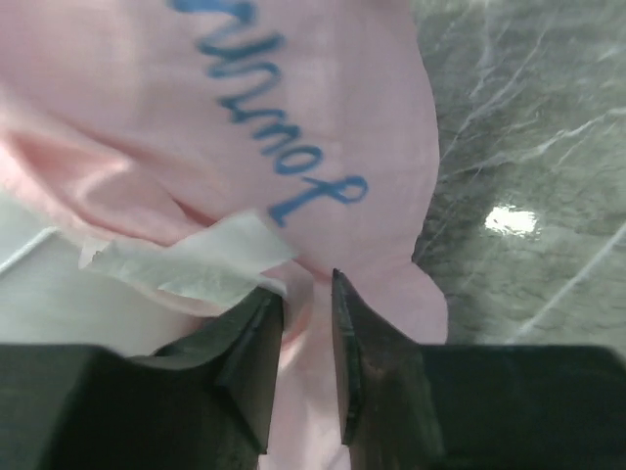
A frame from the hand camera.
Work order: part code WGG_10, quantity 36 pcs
Q: Need to know the nearer one: the spot at 187,243 or the spot at 555,278.
A: spot at 187,243
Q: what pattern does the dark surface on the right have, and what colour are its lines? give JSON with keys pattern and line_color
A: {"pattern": "marble veining", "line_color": "white"}
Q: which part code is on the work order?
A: WGG_10
Q: What is the distance between the camera and the spot at 450,58? Answer in inches. Number only.
A: 10.2
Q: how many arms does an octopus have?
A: eight
Q: Could you estimate how far the crinkled white tag at 186,259 is from the camera? Answer in inches. Number only.
A: 4.8
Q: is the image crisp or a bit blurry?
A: a bit blurry
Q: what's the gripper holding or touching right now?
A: pink fabric
